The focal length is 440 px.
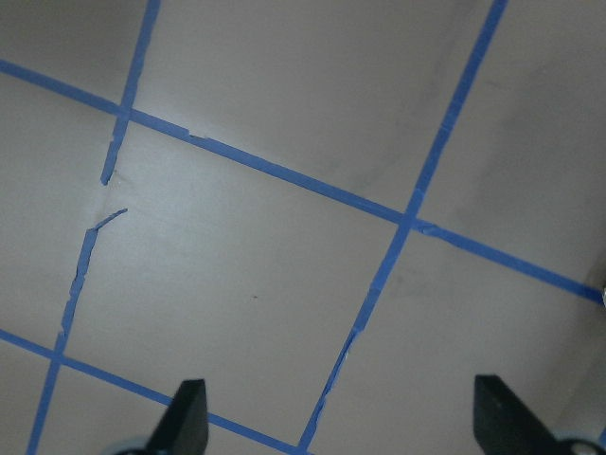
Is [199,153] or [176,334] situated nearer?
[199,153]

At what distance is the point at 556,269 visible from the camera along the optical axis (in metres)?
0.359

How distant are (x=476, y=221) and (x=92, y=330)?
1.162 feet

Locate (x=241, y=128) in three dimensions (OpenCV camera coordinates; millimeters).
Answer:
(-51, -80, 356)

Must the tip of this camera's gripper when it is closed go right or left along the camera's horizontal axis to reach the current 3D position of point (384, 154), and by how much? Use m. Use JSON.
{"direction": "right", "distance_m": 0.052}

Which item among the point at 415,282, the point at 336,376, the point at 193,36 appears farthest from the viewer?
the point at 336,376

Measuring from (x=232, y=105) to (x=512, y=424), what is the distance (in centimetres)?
30.1

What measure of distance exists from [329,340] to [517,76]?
0.857 feet

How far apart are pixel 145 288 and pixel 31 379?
0.157 metres

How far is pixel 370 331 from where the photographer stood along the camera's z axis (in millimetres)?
384

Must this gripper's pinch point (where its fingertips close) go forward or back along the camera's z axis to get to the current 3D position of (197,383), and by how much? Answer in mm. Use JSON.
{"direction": "back", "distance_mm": 19}

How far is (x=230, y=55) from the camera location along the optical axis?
0.344 meters

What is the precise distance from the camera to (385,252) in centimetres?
36.8

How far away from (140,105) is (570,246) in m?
0.366

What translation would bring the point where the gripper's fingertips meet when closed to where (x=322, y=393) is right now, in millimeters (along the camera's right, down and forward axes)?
(4, 94, 241)

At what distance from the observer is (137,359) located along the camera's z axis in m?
0.409

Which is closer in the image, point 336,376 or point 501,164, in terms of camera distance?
point 501,164

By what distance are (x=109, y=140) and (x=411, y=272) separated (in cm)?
27.5

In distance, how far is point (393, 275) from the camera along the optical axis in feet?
1.219

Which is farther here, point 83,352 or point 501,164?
point 83,352

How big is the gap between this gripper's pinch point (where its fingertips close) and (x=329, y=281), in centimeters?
21.8

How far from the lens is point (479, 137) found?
342 mm

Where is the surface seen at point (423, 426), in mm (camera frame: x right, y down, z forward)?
(108, 180, 399)

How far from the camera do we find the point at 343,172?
0.356m

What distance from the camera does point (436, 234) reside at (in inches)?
14.21

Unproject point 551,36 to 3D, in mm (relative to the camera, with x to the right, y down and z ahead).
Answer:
(181, -141, 322)

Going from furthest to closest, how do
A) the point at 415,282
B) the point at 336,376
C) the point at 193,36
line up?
the point at 336,376 → the point at 415,282 → the point at 193,36
